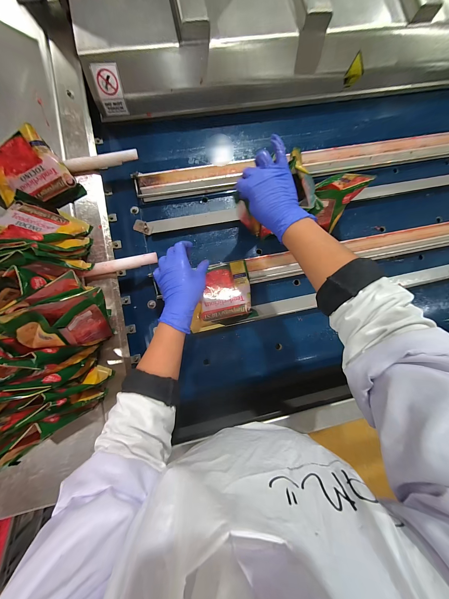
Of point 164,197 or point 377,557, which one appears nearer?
point 377,557

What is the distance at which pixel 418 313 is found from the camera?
242 mm

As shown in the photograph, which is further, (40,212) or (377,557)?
(40,212)

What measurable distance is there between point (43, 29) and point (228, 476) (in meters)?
0.95

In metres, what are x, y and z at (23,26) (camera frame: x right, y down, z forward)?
(-0.471, -0.639, 0.521)

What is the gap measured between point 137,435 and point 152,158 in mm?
560

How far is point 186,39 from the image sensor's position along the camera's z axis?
1.466 feet

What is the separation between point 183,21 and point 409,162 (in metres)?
0.60

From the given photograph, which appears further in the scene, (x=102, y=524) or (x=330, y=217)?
(x=330, y=217)

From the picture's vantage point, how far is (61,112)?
0.49 m

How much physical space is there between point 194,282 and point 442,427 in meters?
0.32

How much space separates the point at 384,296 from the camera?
0.830 ft

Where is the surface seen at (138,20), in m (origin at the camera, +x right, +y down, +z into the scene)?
(-0.176, -0.567, 0.453)

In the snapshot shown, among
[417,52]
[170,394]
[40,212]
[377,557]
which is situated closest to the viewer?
[377,557]

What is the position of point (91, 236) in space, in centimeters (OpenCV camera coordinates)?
(-27.5, -13.2, 46.3)

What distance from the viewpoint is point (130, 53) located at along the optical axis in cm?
44.3

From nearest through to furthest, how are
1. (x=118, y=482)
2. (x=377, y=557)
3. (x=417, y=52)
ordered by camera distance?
(x=377, y=557)
(x=118, y=482)
(x=417, y=52)

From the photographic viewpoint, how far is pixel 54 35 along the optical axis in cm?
51.9

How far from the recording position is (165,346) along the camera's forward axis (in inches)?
12.98

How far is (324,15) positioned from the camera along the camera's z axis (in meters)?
0.46

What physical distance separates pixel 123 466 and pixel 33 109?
0.72m

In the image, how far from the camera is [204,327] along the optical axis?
1.533 ft

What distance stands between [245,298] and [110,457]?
13.14 inches
